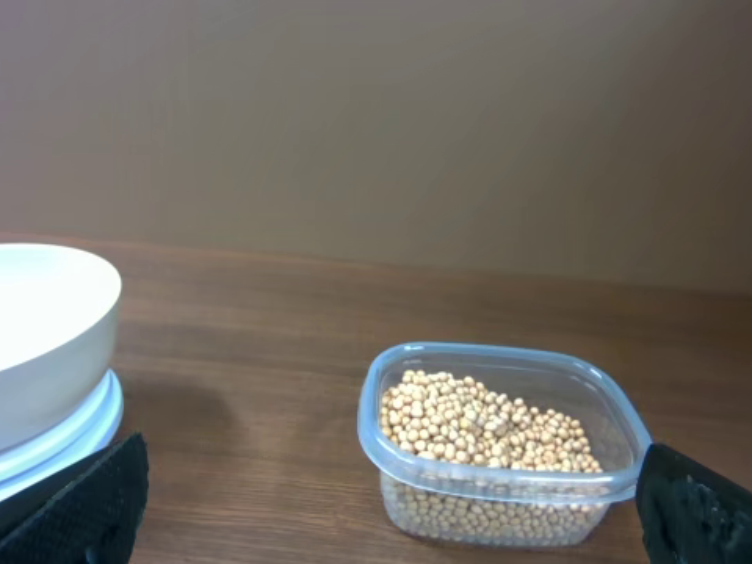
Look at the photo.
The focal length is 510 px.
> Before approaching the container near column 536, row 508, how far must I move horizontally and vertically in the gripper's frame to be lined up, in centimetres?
7.2 centimetres to the right, 14.2 centimetres down
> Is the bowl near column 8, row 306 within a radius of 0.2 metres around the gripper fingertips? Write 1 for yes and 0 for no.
0
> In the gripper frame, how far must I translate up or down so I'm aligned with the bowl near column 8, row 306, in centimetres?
9.2 centimetres down
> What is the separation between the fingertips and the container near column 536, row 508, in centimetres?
Roughly 19.7 centimetres
